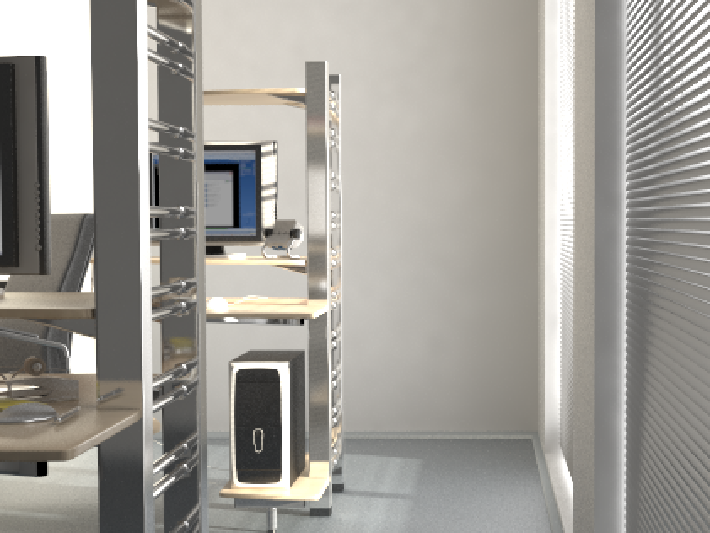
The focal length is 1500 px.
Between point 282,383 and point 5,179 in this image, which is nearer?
point 5,179

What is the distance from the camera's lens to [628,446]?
10.8ft

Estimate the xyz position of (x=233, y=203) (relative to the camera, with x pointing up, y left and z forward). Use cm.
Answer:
(23, 43, 542)

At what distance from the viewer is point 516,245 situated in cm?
695

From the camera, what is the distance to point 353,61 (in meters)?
6.99

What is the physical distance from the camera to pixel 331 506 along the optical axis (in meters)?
5.23

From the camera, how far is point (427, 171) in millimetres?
6978

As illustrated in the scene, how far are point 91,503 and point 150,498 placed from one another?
125 inches

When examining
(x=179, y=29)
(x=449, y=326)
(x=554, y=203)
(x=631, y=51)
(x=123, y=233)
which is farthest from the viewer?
(x=449, y=326)

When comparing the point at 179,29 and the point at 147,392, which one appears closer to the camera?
the point at 147,392

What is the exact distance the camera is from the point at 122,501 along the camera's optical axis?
2.38 meters

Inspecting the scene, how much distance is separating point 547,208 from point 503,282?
886mm

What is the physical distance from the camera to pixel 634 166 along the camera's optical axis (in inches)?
123

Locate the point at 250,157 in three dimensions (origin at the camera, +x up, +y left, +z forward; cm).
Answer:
(39, 37, 540)

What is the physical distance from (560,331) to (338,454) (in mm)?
1112

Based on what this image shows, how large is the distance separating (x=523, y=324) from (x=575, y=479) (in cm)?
293

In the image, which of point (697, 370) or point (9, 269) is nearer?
point (697, 370)

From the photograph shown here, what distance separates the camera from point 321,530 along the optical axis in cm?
495

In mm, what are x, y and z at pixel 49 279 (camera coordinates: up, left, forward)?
(-36, 834, 4180)

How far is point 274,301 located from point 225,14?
2.06 m

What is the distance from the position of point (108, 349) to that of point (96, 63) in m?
0.44

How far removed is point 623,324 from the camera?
3.36 m

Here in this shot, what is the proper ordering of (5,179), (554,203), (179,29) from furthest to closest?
(554,203), (179,29), (5,179)
